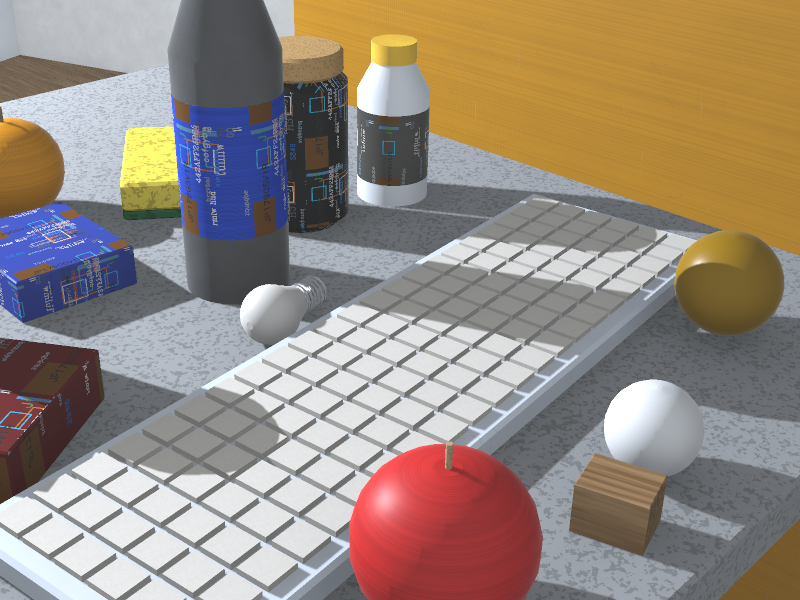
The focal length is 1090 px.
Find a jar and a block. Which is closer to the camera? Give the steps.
Jar: pixel (315, 132), depth ≈ 66.7 cm
Block: pixel (618, 503), depth ≈ 43.2 cm
Comparison: 43.2 < 66.7
Closer: block
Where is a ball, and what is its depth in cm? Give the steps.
Position in the image: (729, 283)
Endpoints: (681, 259), (777, 306)
Apparent span = sqrt((777 - 681)^2 + (306 - 259)^2) = 107 px
Actual span ≈ 5.5 cm
Distance from the camera = focal length * actual span / apparent span = 1090 * 5.5 / 107 = 56.0 cm
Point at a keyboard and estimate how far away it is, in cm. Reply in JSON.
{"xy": [339, 413], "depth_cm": 49.3}
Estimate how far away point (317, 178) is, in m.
0.68
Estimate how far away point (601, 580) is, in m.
0.42
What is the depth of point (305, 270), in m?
0.66
